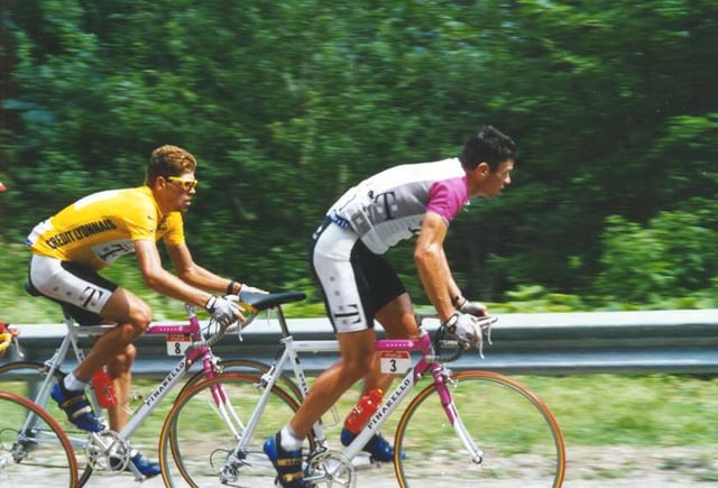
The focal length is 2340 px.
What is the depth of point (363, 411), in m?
11.266
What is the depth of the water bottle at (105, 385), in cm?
1195.3
